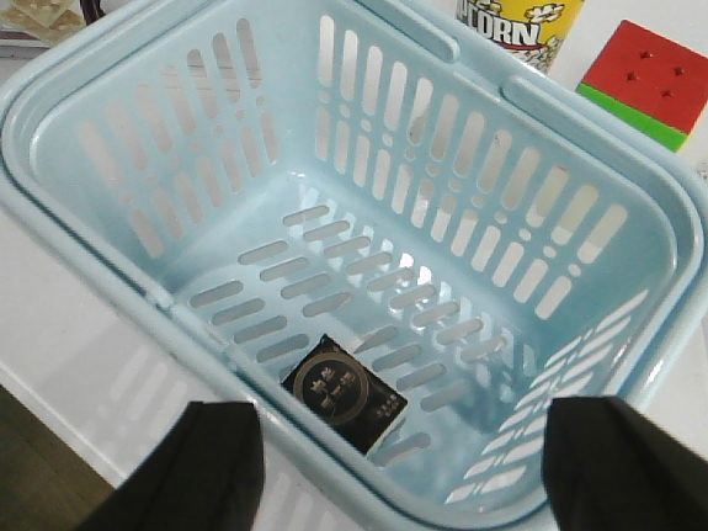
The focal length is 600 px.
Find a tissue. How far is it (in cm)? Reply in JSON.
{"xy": [344, 393], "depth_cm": 38.3}
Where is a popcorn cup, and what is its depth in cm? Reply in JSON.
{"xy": [512, 28], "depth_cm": 47.3}
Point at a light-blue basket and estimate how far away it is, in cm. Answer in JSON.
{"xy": [670, 222], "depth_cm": 30.2}
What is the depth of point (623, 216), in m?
0.33
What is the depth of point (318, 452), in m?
0.22
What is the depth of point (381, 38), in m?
0.35
